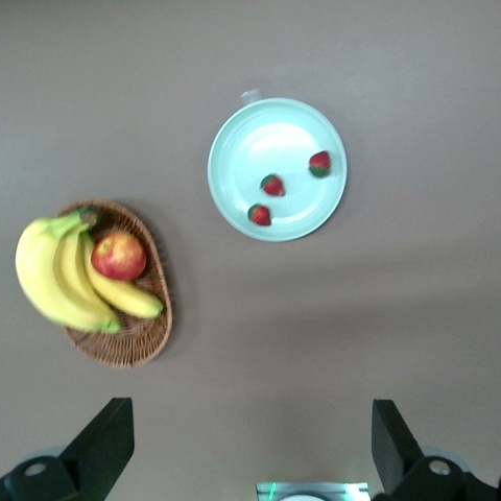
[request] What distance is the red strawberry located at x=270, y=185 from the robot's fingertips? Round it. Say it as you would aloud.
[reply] seventeen inches
